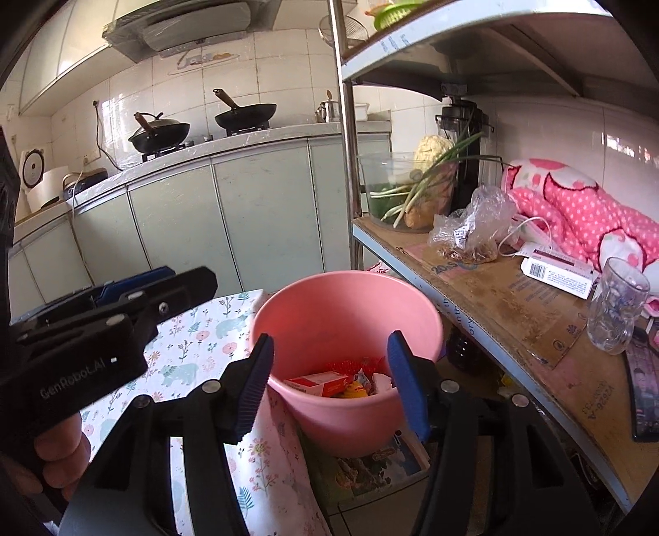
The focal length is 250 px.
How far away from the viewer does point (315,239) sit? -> 112.8 cm
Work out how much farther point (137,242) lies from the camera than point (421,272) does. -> 47.6 cm
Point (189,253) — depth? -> 96.4 cm
